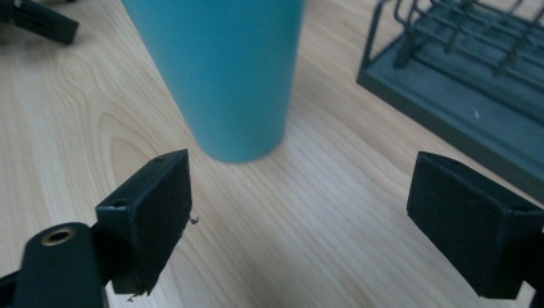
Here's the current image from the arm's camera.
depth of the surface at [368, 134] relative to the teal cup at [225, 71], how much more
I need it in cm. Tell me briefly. I'd say 7.2cm.
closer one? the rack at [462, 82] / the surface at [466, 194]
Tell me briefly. The surface at [466, 194], by the look of it.
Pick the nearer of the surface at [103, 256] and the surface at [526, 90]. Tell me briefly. The nearer one is the surface at [103, 256].
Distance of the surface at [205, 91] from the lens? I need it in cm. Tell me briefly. Around 11.8cm.
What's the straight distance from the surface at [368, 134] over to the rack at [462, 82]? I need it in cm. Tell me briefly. Just about 6.7cm.
